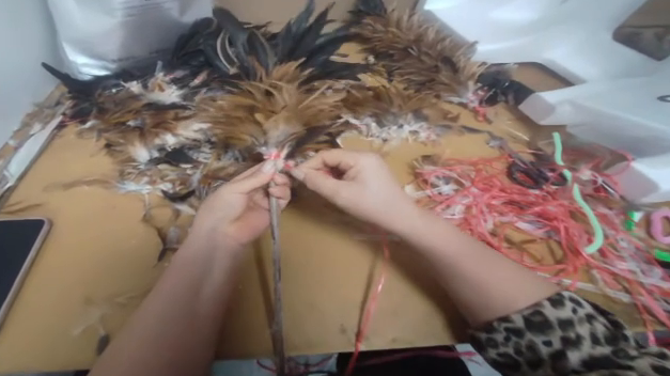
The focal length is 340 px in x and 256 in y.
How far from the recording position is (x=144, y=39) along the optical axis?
0.478m

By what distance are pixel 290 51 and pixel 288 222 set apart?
261 mm

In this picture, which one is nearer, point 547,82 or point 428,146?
point 428,146

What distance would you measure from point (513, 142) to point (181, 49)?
56.3 cm

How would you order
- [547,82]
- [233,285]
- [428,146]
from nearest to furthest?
1. [233,285]
2. [428,146]
3. [547,82]

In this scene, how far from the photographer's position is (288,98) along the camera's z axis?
0.308 meters

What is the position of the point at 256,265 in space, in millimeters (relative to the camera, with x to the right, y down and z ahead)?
(-87, 108, 382)

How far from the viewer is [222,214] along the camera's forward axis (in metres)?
0.301

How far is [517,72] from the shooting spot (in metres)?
0.679

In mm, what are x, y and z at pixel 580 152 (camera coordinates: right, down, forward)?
(346, -73, 546)

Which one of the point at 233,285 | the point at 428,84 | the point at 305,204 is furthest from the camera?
the point at 428,84

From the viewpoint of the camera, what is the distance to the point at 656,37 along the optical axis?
2.120 ft

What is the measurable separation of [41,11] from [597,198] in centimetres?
85.8

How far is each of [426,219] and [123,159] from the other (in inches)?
15.03

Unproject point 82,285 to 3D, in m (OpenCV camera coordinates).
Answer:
(-0.268, 0.138, 0.354)

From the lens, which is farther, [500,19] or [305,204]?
[500,19]

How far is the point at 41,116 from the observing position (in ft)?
1.517

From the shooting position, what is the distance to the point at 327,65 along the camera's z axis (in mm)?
329

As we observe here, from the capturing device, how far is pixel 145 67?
20.08 inches

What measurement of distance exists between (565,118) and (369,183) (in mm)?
396

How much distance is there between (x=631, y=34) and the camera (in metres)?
0.677

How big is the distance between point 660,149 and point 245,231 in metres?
0.484
